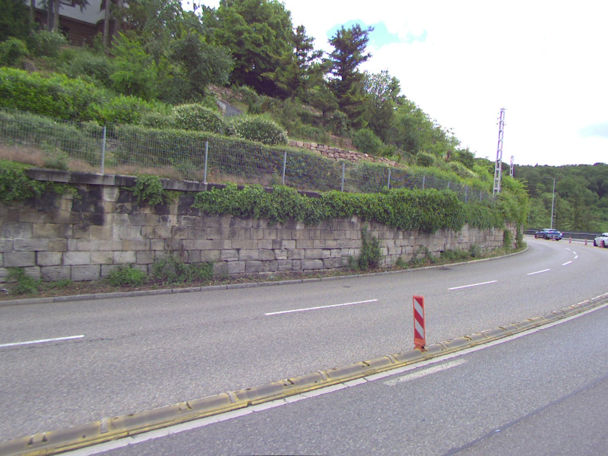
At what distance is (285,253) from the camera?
11660mm

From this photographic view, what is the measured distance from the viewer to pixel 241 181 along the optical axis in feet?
35.6

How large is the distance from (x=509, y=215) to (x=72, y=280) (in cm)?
2610

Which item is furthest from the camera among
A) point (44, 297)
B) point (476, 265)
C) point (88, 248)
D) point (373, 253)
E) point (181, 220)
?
point (476, 265)

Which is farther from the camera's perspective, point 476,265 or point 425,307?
point 476,265

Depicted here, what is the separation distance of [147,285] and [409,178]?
39.3ft

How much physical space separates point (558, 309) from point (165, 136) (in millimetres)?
9685

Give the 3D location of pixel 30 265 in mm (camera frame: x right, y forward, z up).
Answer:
(-5973, 7844, -784)

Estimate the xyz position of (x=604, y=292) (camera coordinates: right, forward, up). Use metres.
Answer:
(7.47, 9.73, -1.53)

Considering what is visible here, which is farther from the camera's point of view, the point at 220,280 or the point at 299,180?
the point at 299,180

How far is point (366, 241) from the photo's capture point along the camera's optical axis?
1393cm

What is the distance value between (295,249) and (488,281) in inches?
236

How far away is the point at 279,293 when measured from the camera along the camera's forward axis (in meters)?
8.99

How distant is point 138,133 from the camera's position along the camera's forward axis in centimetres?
937

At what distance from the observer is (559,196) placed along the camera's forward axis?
82191 mm

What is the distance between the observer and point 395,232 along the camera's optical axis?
591 inches

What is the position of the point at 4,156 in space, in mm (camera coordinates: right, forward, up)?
(-6396, 7672, 1464)

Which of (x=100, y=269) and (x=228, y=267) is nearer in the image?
(x=100, y=269)

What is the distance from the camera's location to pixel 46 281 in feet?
26.2

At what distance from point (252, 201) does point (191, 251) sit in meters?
2.15

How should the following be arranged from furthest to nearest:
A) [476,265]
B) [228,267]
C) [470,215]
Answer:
[470,215] → [476,265] → [228,267]

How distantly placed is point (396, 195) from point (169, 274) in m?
8.91

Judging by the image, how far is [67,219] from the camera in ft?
26.7
